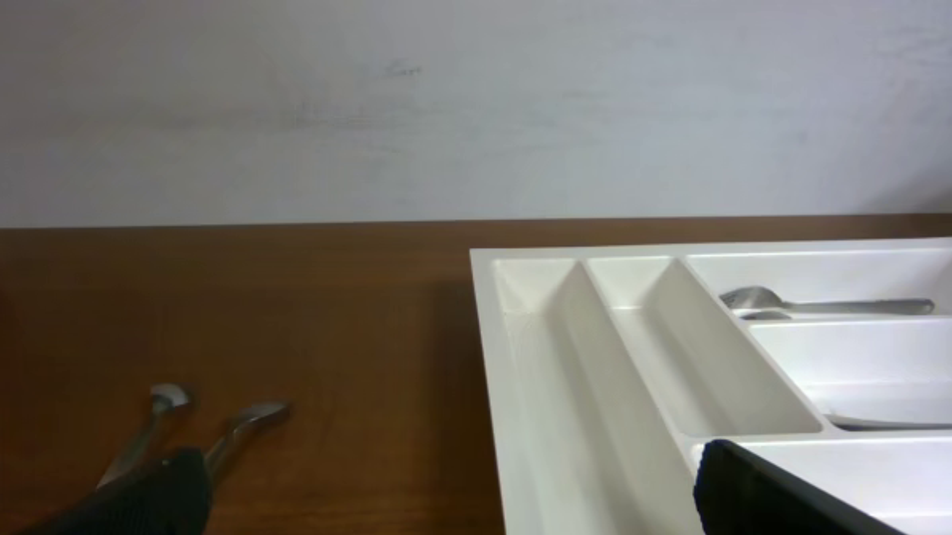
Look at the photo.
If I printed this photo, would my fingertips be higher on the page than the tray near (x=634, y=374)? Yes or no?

No.

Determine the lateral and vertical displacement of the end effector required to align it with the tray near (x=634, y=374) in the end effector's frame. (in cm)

10.7cm right / 11.1cm down.

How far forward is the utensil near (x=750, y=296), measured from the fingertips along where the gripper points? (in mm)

About 320mm.

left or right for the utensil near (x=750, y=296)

Right.

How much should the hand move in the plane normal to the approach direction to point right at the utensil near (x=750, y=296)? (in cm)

25.0cm right / 12.7cm down.

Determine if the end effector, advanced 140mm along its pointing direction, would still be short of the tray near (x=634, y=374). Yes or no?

Yes.

